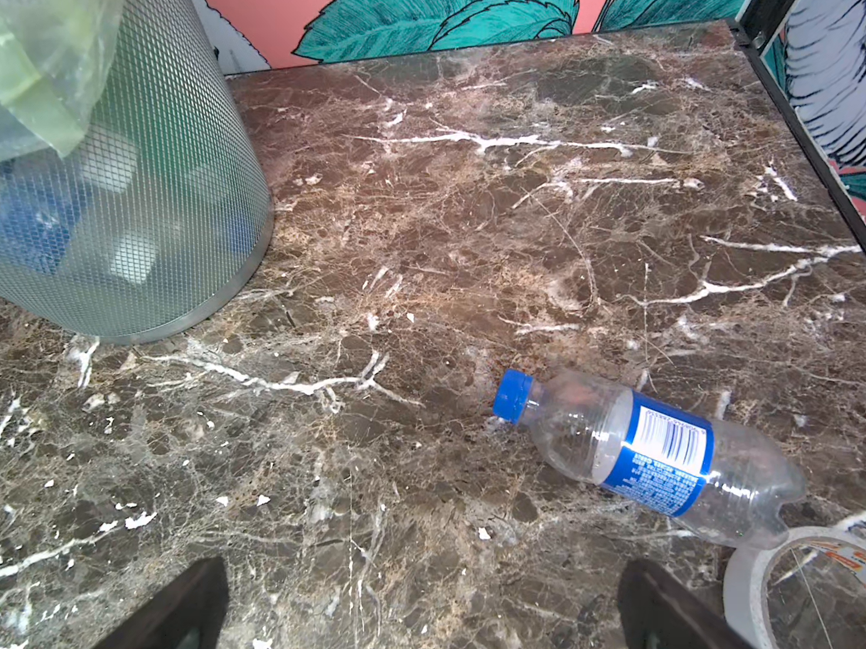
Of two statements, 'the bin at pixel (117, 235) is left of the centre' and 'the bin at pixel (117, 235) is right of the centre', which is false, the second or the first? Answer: the second
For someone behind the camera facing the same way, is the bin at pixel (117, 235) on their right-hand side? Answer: no
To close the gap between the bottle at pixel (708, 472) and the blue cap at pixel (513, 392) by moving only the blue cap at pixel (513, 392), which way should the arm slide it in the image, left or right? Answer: right
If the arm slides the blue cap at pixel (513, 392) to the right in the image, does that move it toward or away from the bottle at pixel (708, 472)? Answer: toward
